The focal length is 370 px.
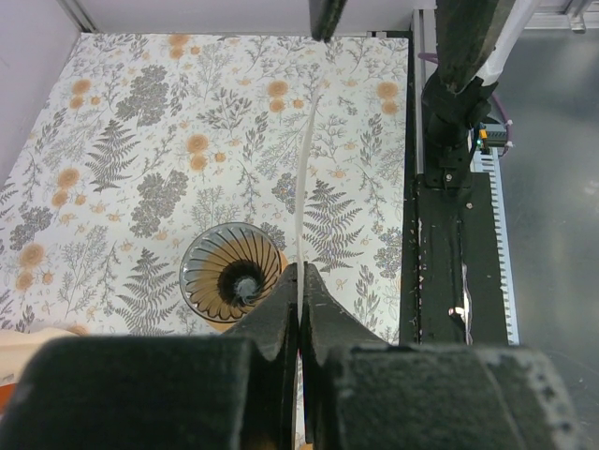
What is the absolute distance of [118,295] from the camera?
1.826 feet

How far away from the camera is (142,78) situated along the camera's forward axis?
732 millimetres

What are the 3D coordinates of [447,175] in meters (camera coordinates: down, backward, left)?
(-0.079, -0.573, -0.224)

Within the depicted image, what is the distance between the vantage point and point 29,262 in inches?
23.29

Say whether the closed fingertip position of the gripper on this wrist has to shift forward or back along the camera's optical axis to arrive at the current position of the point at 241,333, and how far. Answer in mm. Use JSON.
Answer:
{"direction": "back", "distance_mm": 70}

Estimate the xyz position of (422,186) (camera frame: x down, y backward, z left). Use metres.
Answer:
(-0.063, -0.581, -0.186)

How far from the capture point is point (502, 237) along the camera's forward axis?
0.536 metres

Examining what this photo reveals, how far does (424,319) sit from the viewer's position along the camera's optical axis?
50.2 cm

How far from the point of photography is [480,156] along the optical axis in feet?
1.944

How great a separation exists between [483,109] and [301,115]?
11.91 inches

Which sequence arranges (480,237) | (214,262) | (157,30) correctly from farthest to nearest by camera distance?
(157,30) → (480,237) → (214,262)

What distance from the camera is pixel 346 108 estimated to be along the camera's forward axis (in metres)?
0.657

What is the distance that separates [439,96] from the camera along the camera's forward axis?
0.502 metres

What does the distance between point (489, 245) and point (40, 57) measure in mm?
902

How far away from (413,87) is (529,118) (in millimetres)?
201

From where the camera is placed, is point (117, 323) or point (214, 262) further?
point (117, 323)

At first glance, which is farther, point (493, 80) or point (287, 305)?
point (493, 80)

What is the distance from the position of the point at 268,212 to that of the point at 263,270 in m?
0.183

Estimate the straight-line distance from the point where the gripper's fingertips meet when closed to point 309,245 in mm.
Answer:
413

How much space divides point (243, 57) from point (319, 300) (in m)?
0.731

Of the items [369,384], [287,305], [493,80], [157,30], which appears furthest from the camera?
[157,30]

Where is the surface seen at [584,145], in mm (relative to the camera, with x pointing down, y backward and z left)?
(-129, -583, -449)

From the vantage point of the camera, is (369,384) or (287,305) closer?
(369,384)

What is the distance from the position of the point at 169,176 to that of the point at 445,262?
0.470m

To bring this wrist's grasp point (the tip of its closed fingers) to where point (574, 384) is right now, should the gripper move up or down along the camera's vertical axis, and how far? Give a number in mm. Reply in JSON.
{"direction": "down", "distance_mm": 178}

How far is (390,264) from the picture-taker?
538 millimetres

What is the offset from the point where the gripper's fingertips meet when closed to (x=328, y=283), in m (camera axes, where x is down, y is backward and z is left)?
(0.064, -0.387, -0.035)
